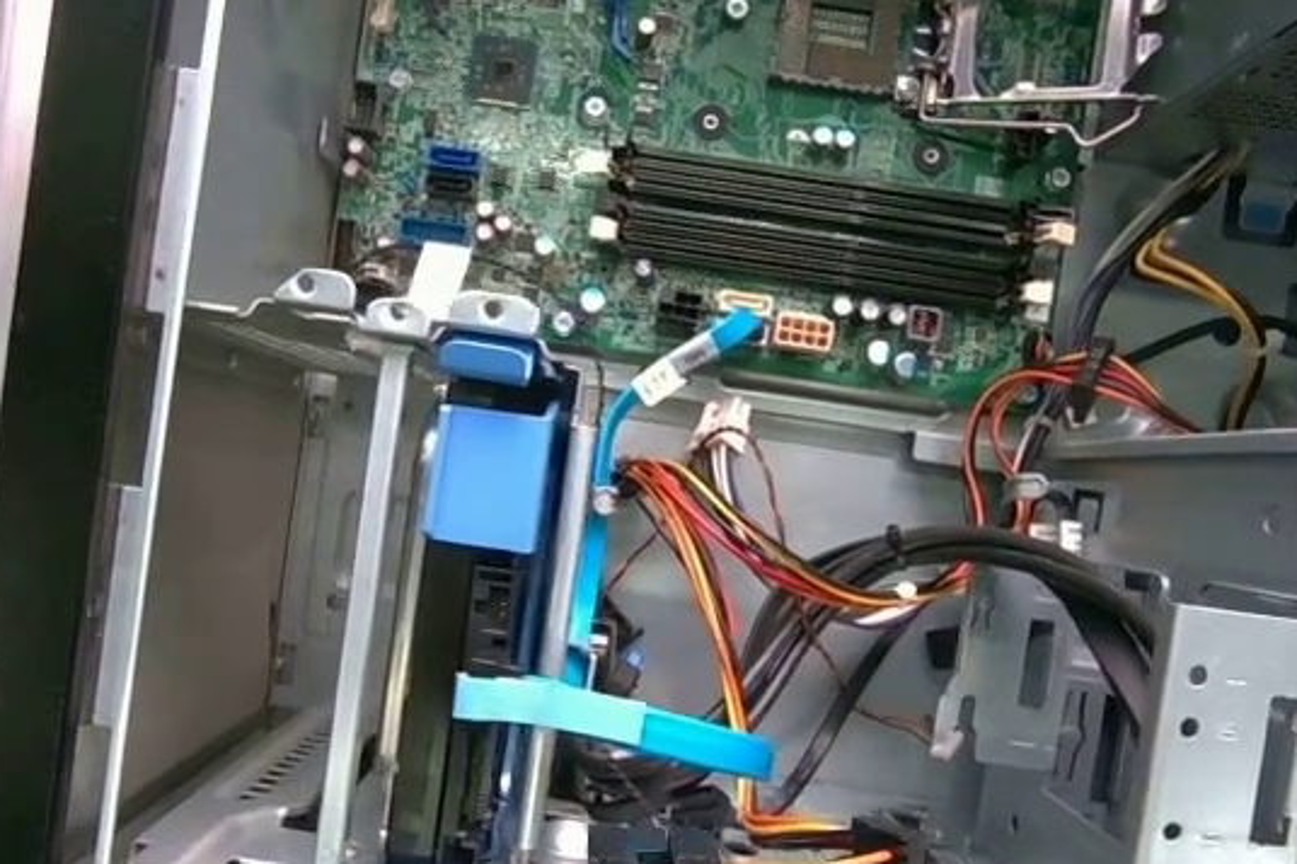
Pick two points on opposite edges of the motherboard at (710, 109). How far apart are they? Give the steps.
Real size ≈ 24.7 cm
Edges: (361, 56), (1076, 166)
Apparent size = √((1076 − 361)² + (166 − 56)²) = 723 px
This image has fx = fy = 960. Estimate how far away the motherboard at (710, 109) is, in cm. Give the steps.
Distance from the camera = focal length × real size ÷ apparent size = 960 × 24.7 ÷ 723 = 32.8 cm
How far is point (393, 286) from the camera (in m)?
0.323
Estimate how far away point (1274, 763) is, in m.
0.181
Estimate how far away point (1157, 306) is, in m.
0.336
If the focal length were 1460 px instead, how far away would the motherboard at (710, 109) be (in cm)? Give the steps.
Distance from the camera = focal length × real size ÷ apparent size = 1460 × 24.7 ÷ 723 = 49.9 cm
